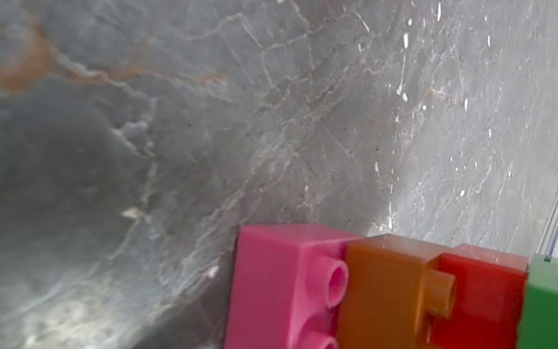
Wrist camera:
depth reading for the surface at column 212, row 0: 0.09 m
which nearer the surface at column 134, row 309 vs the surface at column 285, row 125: the surface at column 134, row 309
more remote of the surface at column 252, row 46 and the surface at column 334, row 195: the surface at column 334, row 195
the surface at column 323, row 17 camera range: 0.12 m
